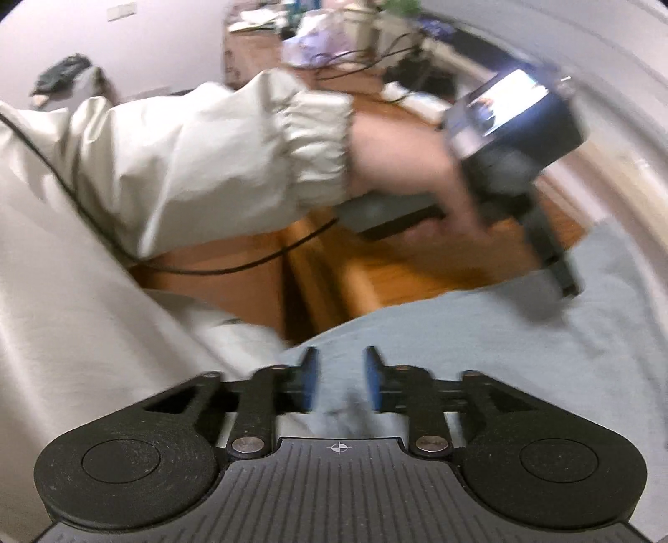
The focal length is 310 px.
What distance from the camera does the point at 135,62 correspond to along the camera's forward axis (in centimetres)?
129.9

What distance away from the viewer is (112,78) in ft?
4.285

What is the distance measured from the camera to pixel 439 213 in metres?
0.204

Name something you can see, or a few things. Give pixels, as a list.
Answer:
- pale sleeve [209,146]
- black cord [234,267]

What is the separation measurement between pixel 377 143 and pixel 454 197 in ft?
0.201

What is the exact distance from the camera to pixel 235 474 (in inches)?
1.85

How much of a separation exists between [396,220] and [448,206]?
0.038 m

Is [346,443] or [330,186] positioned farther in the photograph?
[330,186]

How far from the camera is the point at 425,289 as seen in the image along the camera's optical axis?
26.0cm

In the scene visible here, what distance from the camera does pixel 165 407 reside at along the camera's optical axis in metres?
0.072

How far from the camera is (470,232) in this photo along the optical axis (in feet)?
0.653

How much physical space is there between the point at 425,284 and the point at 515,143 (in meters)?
0.147

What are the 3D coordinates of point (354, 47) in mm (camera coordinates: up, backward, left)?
(588, -596, -35)

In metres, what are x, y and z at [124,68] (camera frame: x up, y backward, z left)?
(1.464, -1.293, 1.453)

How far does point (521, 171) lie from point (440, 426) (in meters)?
0.156

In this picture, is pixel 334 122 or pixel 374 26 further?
pixel 374 26

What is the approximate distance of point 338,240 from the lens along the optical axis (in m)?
0.285

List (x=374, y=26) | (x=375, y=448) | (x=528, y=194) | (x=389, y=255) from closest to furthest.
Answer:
(x=375, y=448) → (x=528, y=194) → (x=389, y=255) → (x=374, y=26)
